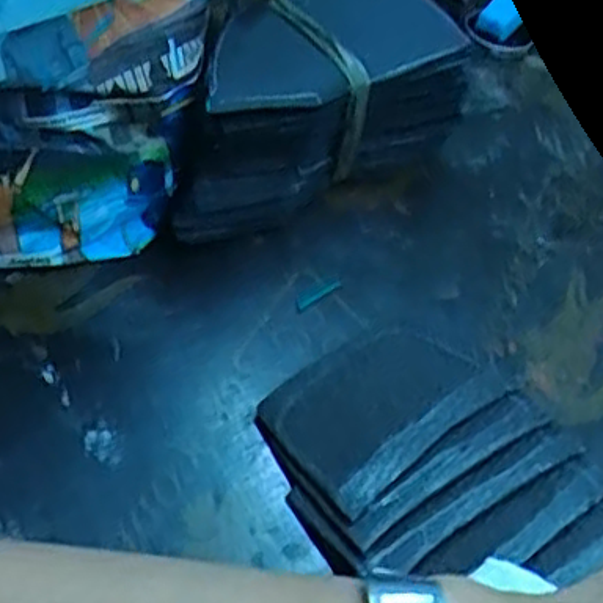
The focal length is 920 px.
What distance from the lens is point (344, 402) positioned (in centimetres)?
41.3

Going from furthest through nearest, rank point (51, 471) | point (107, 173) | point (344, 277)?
point (344, 277), point (107, 173), point (51, 471)

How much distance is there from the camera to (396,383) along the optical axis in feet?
1.395

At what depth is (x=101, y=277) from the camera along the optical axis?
45.6 cm

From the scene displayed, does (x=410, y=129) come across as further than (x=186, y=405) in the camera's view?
Yes

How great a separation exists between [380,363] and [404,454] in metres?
0.054

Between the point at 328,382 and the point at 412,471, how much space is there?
0.186 feet

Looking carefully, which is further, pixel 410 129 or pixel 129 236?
pixel 410 129

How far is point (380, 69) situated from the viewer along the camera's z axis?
0.475 metres

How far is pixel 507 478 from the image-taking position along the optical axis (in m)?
0.397

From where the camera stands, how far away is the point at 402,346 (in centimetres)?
44.9

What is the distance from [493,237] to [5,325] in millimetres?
266

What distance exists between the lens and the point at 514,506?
38.9 centimetres

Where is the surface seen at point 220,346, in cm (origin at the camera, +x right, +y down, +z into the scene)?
(-3.9, 2.1, 43.7)

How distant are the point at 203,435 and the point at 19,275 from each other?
0.419 ft

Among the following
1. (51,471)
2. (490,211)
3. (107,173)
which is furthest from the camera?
(490,211)

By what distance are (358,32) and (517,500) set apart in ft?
0.820

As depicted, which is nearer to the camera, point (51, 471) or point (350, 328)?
point (51, 471)

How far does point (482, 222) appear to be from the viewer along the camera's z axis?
0.523 meters

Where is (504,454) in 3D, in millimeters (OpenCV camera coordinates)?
(87, 65, 404)

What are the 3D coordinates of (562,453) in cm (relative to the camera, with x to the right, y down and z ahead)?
(11.3, 6.6, 41.2)

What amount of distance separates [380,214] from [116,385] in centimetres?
18.8

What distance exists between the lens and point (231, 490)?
15.20 inches
